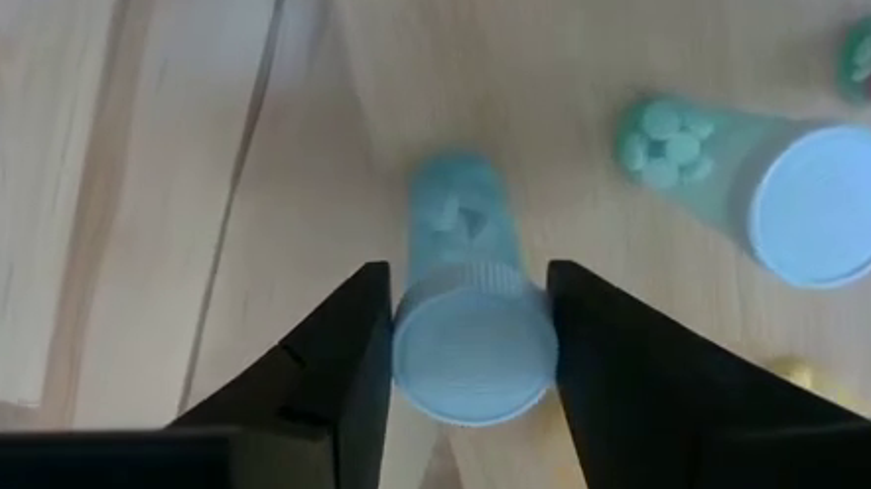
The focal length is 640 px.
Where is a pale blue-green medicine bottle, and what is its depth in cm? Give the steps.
Location: (471, 332)
Edges: (404, 289), (540, 289)
Apparent span = 540 − 404 = 136 px
Actual span ≈ 2.1 cm
Depth = focal length × actual span / apparent span = 640 × 2.1 / 136 = 9.9 cm
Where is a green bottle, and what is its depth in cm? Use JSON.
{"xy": [783, 180], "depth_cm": 9.5}
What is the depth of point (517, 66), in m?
0.148
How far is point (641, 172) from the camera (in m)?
0.152
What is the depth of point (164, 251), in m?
0.197
